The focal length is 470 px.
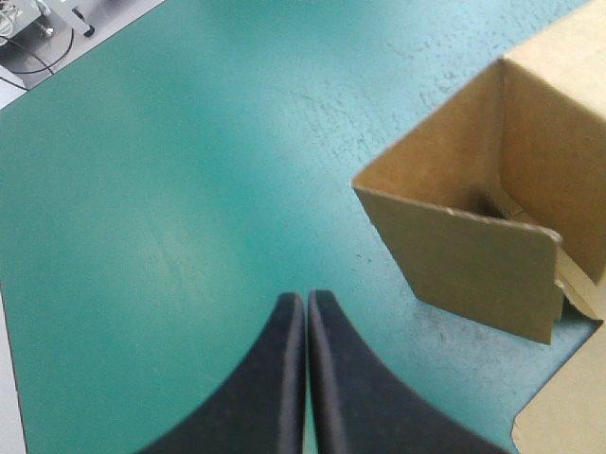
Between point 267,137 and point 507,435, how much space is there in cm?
33.7

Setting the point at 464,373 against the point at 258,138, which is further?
the point at 258,138

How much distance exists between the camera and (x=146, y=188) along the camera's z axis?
1.715ft

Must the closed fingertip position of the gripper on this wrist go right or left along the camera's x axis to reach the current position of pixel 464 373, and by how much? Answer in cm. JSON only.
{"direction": "right", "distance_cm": 12.4}

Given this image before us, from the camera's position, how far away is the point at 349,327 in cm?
9.6

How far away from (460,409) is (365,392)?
32.6cm

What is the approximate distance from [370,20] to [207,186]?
0.249 metres

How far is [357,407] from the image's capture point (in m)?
0.069

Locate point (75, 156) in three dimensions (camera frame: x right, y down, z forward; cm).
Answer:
(-27.3, -5.8, 57.5)

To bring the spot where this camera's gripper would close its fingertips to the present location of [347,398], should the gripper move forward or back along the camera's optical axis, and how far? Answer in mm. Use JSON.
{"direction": "back", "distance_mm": 49}

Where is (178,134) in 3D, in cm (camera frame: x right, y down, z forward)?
(-13.8, -7.9, 53.5)

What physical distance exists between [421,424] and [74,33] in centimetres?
208.7

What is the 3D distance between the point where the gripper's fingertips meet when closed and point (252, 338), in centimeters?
32.0

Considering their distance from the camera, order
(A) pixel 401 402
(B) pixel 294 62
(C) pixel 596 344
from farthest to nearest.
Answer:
(B) pixel 294 62
(C) pixel 596 344
(A) pixel 401 402

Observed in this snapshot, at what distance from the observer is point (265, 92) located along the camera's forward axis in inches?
20.33

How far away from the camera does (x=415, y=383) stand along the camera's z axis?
0.369 meters

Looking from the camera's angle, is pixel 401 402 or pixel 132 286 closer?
pixel 401 402

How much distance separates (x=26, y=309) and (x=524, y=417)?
495mm

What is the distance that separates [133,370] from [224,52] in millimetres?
362

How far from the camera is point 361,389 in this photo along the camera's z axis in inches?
2.92

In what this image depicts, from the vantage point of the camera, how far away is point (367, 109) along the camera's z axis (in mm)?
467

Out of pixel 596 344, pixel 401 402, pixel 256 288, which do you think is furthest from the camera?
pixel 256 288

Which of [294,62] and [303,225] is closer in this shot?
[303,225]

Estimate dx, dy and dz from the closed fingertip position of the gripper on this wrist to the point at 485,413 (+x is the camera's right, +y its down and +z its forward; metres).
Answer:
(0.135, 0.123, 0.228)

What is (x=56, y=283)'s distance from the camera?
0.517m

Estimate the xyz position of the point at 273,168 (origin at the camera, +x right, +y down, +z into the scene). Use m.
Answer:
(-0.027, -0.036, 0.479)

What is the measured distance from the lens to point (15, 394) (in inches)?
19.04
